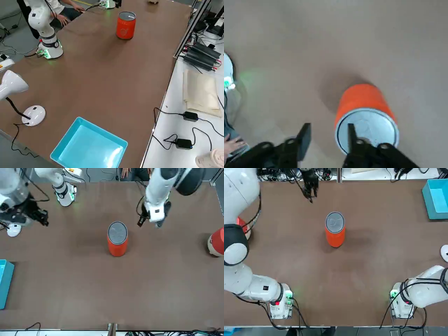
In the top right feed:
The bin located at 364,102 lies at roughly 35.1 centimeters from the camera.
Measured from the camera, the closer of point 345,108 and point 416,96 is point 345,108.
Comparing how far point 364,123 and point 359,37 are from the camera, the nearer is point 364,123.
